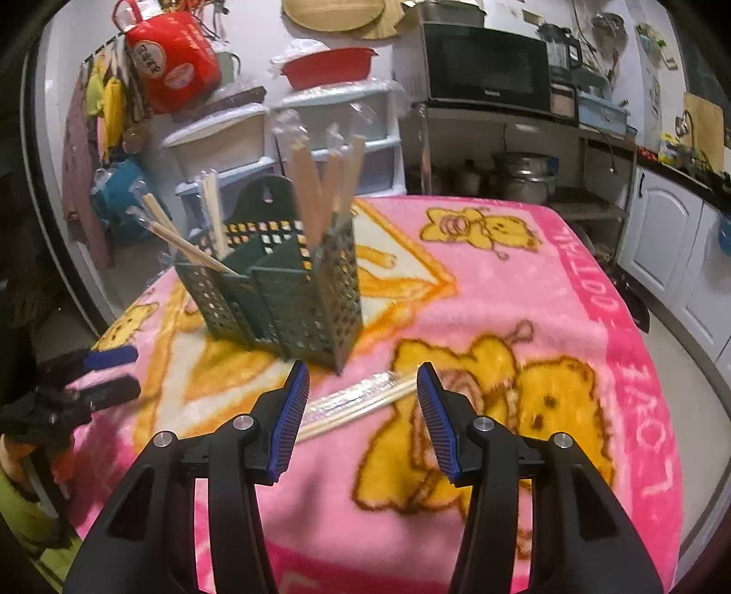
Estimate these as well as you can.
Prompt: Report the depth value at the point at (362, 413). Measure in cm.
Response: 21.1 cm

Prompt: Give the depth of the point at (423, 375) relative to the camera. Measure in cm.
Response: 11.2 cm

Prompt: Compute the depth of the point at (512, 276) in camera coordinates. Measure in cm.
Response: 33.3 cm

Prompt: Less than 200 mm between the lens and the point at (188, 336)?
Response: no

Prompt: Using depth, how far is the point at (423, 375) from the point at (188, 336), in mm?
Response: 325 mm

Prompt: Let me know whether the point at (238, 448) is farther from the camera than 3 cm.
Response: yes

